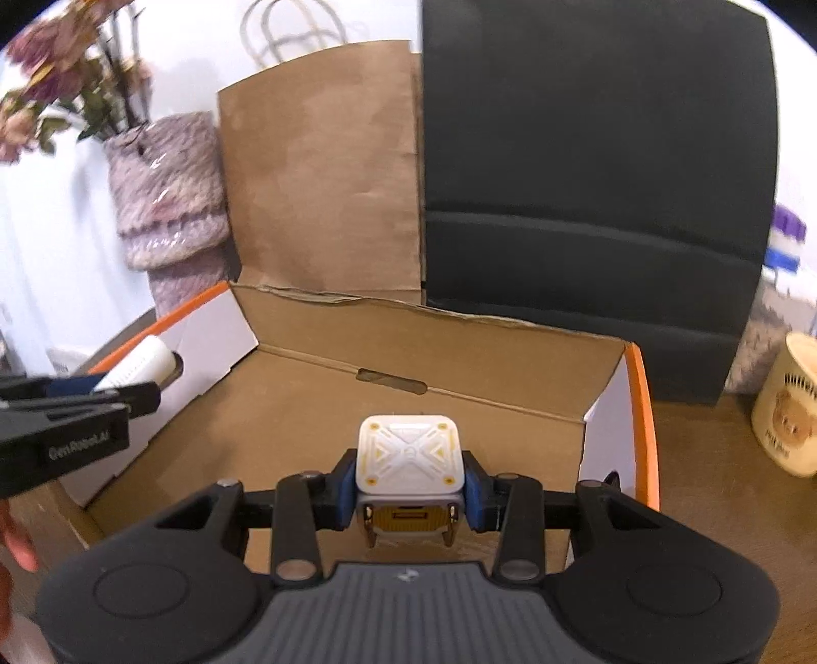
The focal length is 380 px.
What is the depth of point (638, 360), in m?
0.18
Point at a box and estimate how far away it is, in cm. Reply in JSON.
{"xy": [554, 406], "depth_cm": 24.9}
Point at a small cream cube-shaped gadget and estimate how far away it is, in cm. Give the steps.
Pixel: (407, 455)
Opposite edges: (357, 456), (461, 456)
Apparent size = 461 − 357 = 104 px
True size ≈ 3.5 cm
Depth = focal length × true size / apparent size = 380 × 3.5 / 104 = 12.8 cm
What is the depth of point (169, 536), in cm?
5.8
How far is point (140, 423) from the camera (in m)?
0.23
